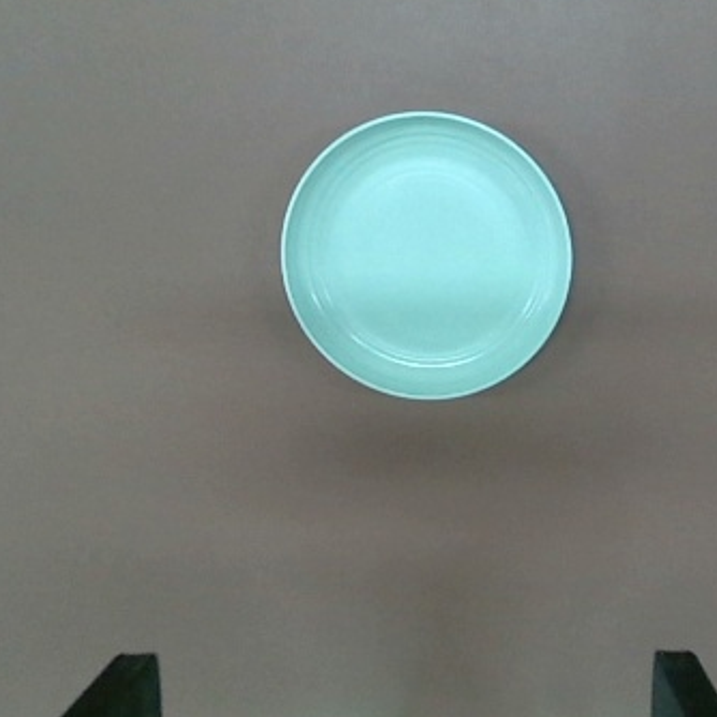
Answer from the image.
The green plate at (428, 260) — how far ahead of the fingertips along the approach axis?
The along-axis distance from the fingertips to the green plate at (428, 260) works out to 43.3 cm.
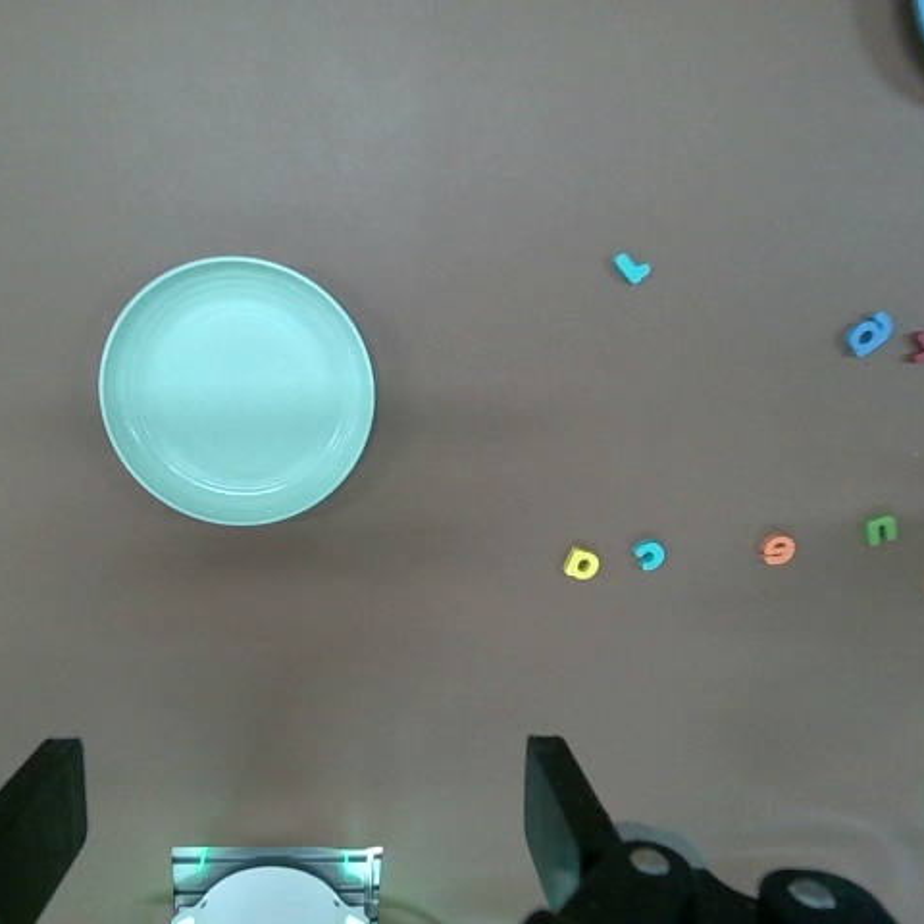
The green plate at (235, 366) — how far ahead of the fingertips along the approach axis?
The along-axis distance from the fingertips to the green plate at (235, 366) works out to 40.1 cm.
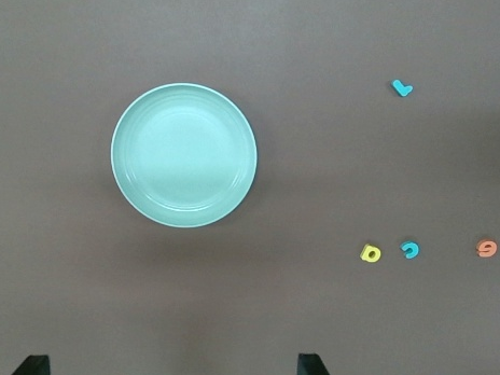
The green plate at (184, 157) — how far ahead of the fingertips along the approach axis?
The along-axis distance from the fingertips to the green plate at (184, 157) works out to 43.3 cm.
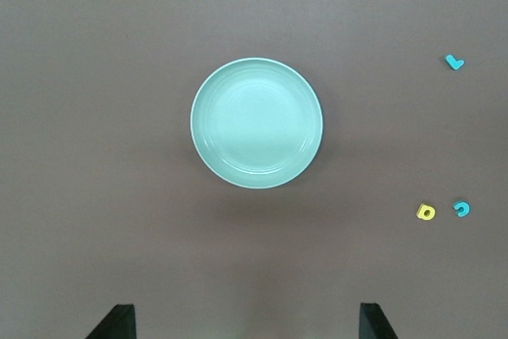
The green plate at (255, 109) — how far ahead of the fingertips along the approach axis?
The along-axis distance from the fingertips to the green plate at (255, 109) works out to 42.8 cm.
